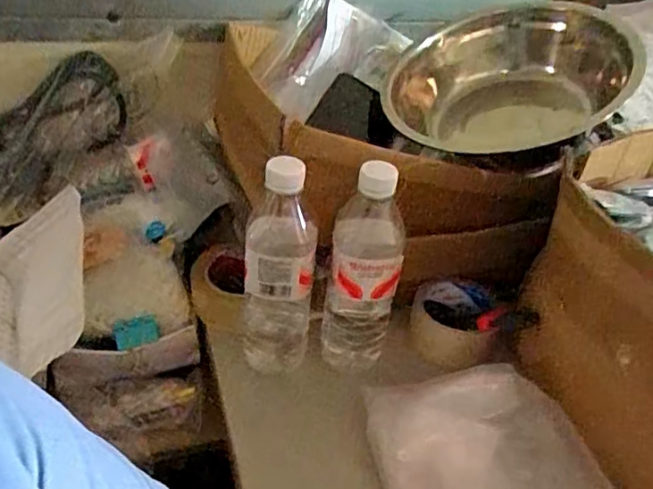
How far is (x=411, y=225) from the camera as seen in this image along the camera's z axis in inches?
23.94

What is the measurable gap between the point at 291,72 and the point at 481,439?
46.4 centimetres

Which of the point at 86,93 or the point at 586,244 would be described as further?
the point at 86,93

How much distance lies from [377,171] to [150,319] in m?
0.290

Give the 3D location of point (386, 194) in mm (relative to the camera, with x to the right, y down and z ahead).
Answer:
(50, -42, 493)

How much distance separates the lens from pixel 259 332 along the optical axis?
1.906 feet

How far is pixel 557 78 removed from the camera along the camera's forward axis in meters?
0.656

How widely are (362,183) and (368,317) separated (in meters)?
0.133

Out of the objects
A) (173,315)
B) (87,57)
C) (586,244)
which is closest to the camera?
(586,244)

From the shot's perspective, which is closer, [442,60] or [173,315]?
[173,315]

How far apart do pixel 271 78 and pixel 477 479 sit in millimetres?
513

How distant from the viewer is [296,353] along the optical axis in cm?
59.0

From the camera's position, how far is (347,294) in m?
0.545

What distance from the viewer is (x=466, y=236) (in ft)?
1.988

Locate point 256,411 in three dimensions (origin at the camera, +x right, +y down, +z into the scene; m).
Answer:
(-0.071, 0.170, 0.598)

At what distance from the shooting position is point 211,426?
0.607 metres

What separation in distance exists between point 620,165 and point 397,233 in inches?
8.81

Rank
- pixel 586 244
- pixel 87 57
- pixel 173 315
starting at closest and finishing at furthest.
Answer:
pixel 586 244 < pixel 173 315 < pixel 87 57

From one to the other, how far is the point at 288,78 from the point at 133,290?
0.313m

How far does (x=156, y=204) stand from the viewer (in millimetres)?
714

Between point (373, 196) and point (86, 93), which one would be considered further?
point (86, 93)

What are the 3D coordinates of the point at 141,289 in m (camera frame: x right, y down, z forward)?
(-0.200, 0.049, 0.636)

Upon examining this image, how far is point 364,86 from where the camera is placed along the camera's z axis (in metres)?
0.685
